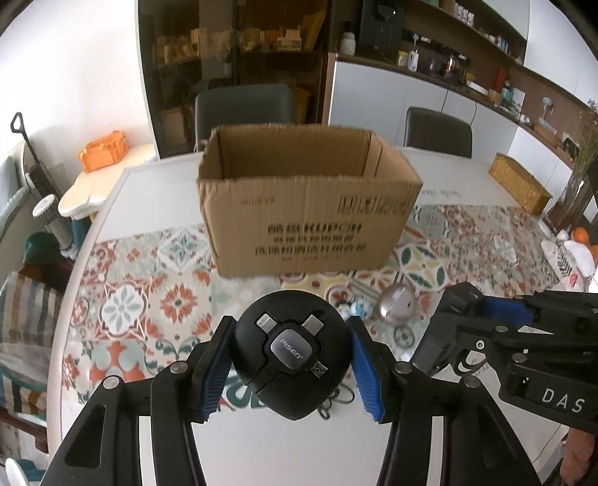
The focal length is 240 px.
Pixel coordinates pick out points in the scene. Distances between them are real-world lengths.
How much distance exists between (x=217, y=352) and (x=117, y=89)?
5.445 feet

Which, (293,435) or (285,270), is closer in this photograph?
(293,435)

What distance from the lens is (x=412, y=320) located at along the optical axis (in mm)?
286

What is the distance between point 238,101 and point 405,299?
2.783 feet

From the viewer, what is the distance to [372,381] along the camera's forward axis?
7.2cm

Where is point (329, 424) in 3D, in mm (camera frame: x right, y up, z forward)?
(33, -184, 197)

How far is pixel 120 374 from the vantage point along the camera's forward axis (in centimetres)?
20.2

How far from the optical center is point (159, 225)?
380 millimetres

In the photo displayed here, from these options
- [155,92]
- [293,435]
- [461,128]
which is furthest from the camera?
[155,92]

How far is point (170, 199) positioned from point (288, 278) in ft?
0.975

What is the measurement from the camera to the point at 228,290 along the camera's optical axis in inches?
11.93

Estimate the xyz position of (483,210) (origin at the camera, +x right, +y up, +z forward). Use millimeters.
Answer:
(488, 95, 503)

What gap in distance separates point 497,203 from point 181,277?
81.6 centimetres

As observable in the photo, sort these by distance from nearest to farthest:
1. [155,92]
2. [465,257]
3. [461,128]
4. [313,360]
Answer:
[313,360]
[465,257]
[461,128]
[155,92]

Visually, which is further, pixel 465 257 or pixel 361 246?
pixel 465 257

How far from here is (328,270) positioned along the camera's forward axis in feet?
1.061

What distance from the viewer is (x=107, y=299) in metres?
0.269

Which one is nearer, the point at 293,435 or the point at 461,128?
the point at 293,435

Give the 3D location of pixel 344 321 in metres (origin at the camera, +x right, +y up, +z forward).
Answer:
(0.021, -0.035, 0.104)

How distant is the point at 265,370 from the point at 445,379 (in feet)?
0.877

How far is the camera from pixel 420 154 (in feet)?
2.232

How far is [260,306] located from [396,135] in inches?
50.97

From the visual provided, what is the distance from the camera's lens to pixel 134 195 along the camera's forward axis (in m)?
0.443
